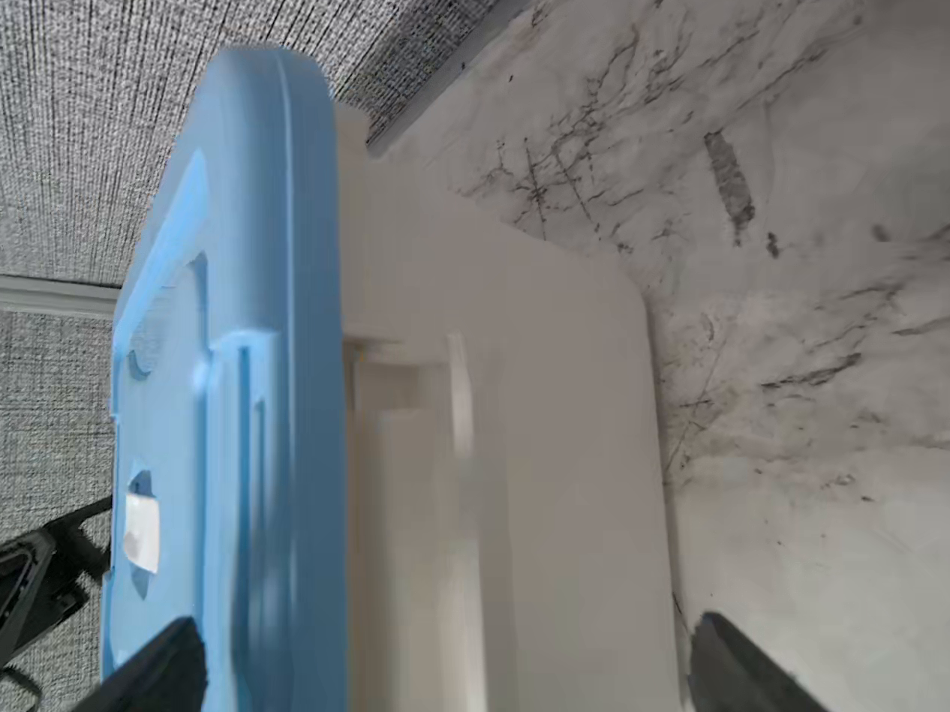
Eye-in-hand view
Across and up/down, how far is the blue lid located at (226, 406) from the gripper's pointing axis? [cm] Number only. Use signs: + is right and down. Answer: -4.2, -3.4
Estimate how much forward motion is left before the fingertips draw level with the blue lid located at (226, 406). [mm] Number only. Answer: 27
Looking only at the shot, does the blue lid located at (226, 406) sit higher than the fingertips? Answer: yes
